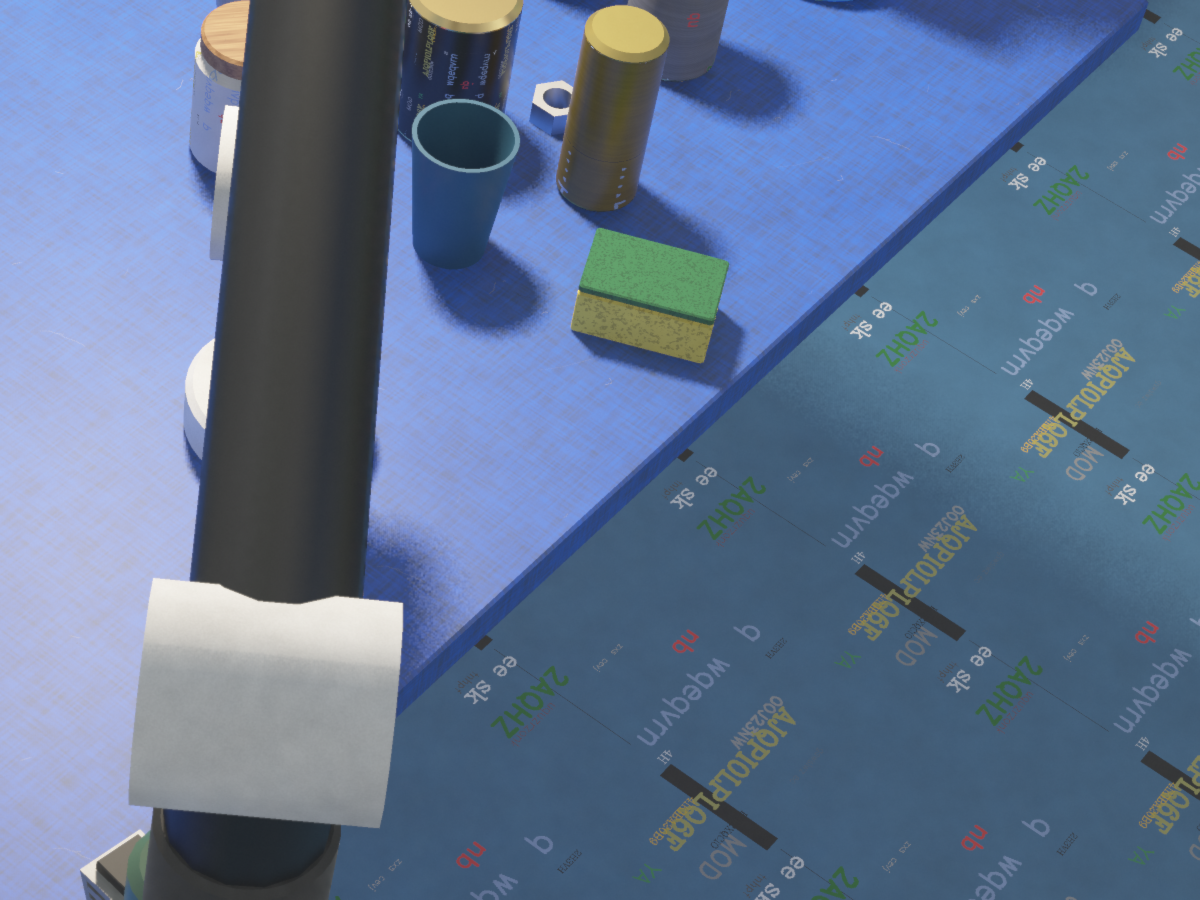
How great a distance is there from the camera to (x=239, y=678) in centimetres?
102.7

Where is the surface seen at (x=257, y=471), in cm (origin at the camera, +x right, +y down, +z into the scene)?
(-12.5, 0.8, 107.5)

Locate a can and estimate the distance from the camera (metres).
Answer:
(611, 107), 1.823 metres

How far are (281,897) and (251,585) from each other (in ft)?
0.415

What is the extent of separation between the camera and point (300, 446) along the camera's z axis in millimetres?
1080

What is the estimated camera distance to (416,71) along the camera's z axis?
6.116ft

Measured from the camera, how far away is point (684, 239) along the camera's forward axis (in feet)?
6.196

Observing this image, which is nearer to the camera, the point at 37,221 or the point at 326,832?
the point at 326,832

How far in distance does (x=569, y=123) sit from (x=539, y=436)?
0.224m

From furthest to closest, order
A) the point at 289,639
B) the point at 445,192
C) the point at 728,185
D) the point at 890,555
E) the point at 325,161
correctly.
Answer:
the point at 890,555, the point at 728,185, the point at 445,192, the point at 325,161, the point at 289,639

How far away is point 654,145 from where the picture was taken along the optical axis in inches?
76.57

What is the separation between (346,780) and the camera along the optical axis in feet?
3.397

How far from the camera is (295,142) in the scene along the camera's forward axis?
113.9 centimetres

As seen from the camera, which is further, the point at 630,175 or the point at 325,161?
the point at 630,175

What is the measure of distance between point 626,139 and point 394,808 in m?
0.981

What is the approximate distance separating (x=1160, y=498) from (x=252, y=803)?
7.013 ft

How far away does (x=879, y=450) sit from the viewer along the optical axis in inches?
119.86

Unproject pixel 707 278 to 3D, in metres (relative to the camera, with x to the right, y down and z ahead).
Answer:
(0.066, -0.105, 1.808)

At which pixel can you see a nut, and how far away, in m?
(545, 106), 1.929 m
